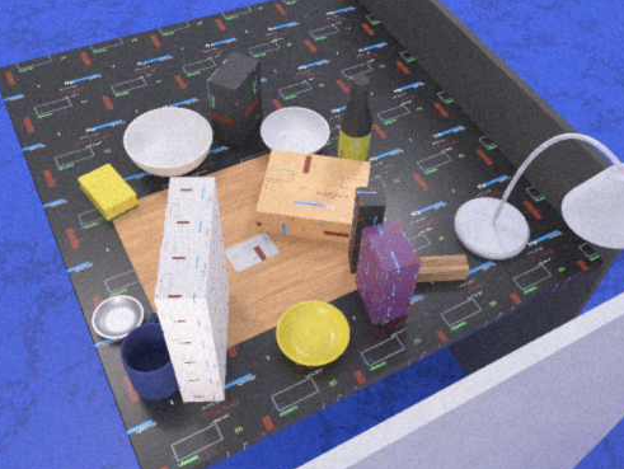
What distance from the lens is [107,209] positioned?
1.235m

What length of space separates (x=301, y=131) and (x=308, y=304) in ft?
1.431

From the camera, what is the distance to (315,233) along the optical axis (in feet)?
4.059

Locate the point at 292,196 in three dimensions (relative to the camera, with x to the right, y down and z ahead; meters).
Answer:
(-0.034, -0.070, 1.236)

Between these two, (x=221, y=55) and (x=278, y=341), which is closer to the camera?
(x=278, y=341)

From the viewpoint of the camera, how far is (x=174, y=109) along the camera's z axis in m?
1.362

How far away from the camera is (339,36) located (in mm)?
1630

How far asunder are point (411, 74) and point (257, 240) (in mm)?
596

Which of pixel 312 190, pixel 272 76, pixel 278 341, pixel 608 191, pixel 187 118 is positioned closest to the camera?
pixel 608 191

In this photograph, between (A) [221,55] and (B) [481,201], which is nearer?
(B) [481,201]

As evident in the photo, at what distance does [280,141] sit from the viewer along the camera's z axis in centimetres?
139.6

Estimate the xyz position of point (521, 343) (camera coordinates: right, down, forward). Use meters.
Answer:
(0.512, 0.267, 1.615)

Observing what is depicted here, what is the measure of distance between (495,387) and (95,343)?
704mm

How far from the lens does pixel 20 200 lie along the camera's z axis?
231.2cm

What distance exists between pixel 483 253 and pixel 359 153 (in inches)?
11.96

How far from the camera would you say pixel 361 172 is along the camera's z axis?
4.192 ft

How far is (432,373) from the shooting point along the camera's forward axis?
1.960 metres
